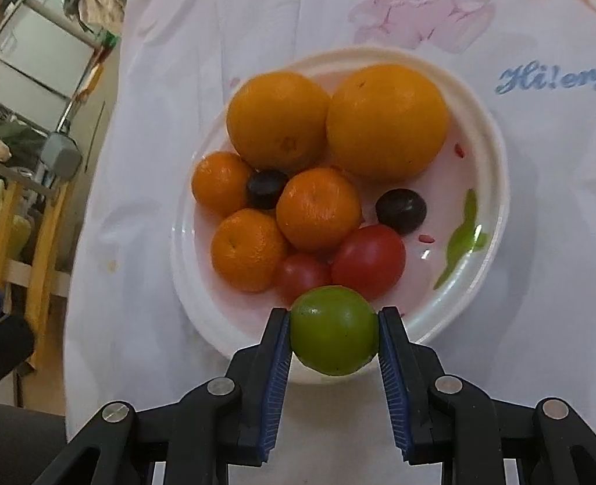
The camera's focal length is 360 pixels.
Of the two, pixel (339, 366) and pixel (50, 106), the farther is pixel (50, 106).
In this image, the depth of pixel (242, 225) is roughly 18.8 centimeters.
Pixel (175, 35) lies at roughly 31.9 centimeters from the camera.
